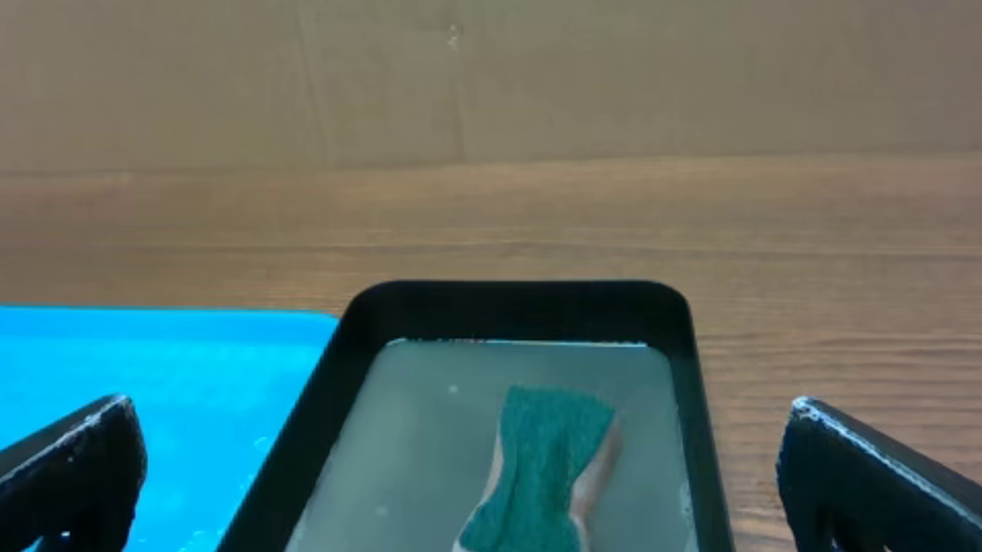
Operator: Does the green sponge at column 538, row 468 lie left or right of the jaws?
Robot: My answer: right.
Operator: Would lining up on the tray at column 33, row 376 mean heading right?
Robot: No
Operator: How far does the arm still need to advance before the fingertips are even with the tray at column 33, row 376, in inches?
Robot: It's 10.3 inches.
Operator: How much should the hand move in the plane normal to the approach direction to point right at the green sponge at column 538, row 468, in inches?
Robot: Go 1.3 inches right and 6.0 inches down.
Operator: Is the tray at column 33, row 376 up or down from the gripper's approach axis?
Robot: Move down.
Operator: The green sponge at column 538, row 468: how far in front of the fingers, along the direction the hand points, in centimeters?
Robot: Around 13.5 centimeters forward.
